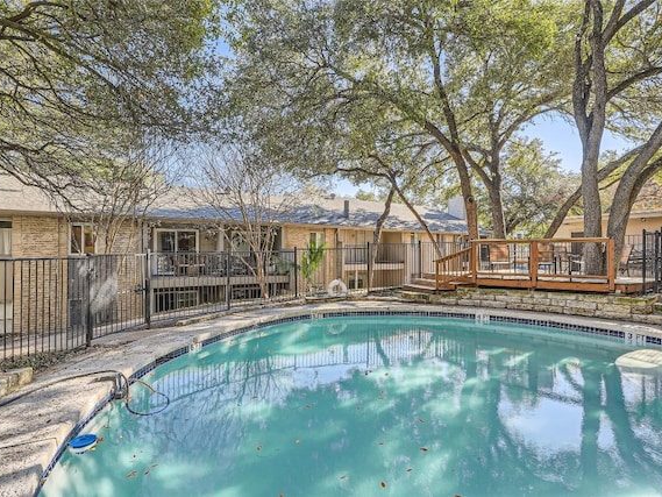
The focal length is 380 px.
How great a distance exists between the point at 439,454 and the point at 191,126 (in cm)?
558

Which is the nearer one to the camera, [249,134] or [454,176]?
[249,134]

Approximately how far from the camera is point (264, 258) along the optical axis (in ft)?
48.1

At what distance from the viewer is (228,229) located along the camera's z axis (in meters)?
14.5

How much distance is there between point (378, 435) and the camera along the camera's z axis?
4.08 m

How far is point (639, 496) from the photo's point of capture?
3.05 meters

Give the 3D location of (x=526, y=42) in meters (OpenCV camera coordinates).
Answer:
(4.44, -4.68, 8.67)

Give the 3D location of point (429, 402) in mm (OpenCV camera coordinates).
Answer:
(1289, 1998, 4982)

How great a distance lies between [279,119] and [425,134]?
5042mm

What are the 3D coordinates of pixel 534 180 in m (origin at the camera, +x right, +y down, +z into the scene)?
(10.63, -3.52, 19.91)

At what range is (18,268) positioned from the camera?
443 inches

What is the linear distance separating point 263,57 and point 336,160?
4.03 metres

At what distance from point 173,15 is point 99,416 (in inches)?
192

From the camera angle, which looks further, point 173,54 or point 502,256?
point 502,256

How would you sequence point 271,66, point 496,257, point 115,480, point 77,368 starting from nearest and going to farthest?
point 115,480
point 77,368
point 271,66
point 496,257

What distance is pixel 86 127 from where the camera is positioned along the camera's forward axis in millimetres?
6342

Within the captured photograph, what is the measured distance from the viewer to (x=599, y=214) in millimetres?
9291

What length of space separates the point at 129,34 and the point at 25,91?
301 cm

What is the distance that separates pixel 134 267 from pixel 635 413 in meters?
13.5

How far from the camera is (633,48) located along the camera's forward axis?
976 cm

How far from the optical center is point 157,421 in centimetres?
438

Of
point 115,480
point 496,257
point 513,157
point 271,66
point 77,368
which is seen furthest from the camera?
point 513,157

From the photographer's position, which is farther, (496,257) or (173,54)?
(496,257)
